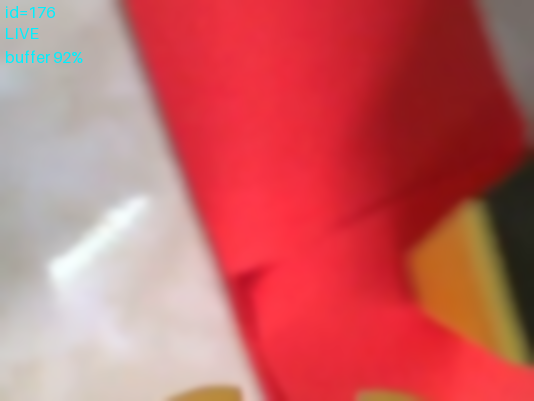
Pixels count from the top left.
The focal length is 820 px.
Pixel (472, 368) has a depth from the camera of 20.8 cm.
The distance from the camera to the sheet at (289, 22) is 20.2 cm.
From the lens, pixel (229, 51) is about 19.6 cm away.
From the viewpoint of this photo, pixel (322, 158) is 20.1 cm away.
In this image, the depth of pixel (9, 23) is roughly 18.0 cm.
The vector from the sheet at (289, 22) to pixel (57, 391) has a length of 10.1 cm.
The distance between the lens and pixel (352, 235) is 20.1 cm.
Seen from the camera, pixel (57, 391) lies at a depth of 17.6 cm.
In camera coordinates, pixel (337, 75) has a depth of 20.4 cm.
